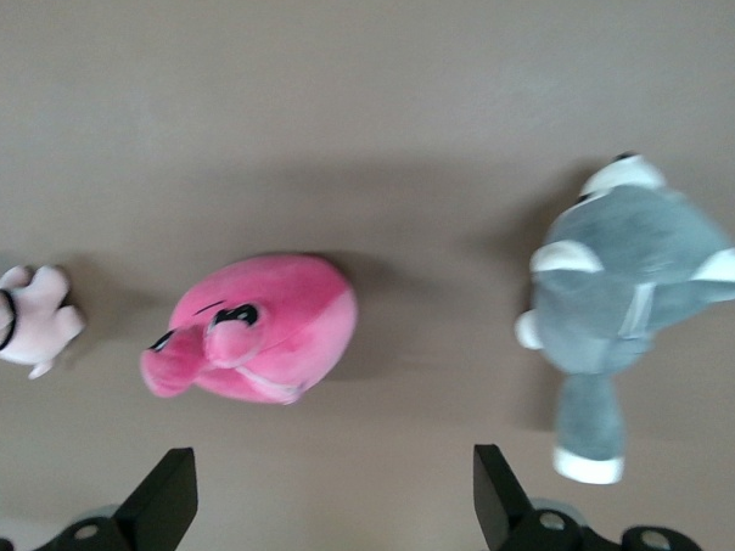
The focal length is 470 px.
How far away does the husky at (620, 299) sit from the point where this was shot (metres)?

Approx. 0.324 m

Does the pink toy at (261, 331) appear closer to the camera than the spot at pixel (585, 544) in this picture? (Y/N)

N

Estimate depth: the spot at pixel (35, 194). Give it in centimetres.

Approx. 57.1 cm

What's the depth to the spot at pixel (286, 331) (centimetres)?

Approx. 39.5 cm

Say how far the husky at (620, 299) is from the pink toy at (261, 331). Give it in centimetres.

Approx. 26.5 cm

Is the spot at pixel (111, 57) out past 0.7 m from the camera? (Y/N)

N

